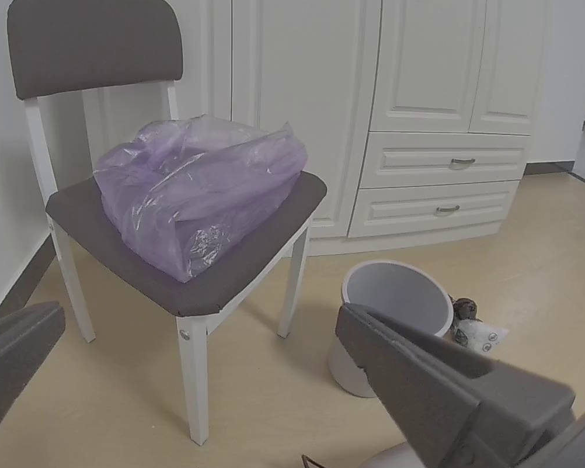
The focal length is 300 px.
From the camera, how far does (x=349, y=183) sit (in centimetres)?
94.7

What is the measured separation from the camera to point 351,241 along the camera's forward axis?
1.09 m

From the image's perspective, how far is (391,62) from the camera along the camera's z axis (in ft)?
2.50

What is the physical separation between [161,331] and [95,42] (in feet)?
2.27

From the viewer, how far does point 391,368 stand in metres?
0.09

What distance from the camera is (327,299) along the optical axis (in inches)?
36.83

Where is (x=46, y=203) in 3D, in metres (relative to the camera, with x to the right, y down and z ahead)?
(-0.413, -0.034, 0.404)

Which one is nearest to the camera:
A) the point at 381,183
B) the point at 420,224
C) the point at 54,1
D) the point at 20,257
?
the point at 54,1

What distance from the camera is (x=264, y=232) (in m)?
0.40

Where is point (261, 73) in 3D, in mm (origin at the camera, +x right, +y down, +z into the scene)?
(-63, -393, 686)

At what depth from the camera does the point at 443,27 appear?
74.2cm

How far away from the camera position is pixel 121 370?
618mm

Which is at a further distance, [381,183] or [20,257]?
[381,183]

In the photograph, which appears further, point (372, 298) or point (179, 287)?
point (372, 298)

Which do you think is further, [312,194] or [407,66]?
[407,66]

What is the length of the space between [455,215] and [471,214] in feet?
0.29

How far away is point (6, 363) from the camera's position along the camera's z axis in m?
0.05

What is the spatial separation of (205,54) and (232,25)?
96 millimetres

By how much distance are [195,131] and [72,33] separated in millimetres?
282

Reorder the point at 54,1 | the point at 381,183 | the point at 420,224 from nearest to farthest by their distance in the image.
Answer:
the point at 54,1 → the point at 381,183 → the point at 420,224

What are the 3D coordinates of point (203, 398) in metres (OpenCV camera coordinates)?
(-0.119, 0.255, 0.436)

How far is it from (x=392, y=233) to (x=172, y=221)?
3.174 ft

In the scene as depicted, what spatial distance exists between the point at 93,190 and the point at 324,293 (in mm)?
722
